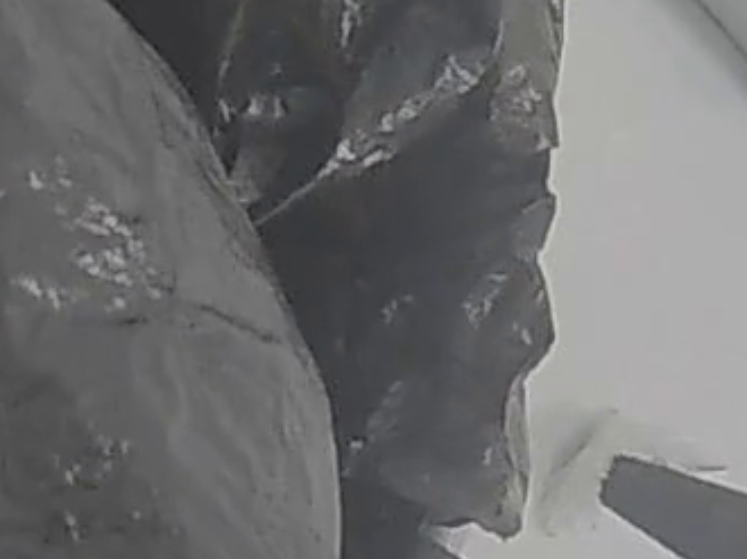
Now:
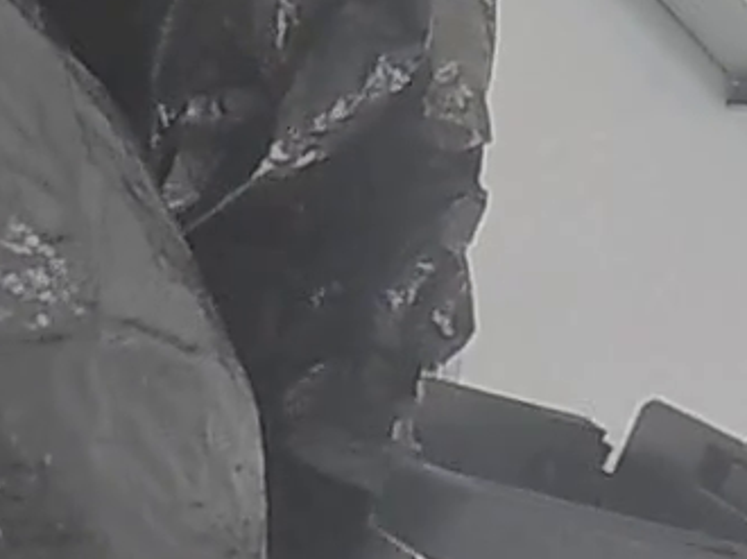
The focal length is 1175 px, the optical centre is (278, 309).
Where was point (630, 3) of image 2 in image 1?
out of view
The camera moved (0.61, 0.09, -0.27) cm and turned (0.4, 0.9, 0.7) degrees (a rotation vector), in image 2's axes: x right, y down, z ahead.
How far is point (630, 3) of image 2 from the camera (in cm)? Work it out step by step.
In image 1: out of view, so can't triangulate
Depth by eye ≈ 80.7 cm
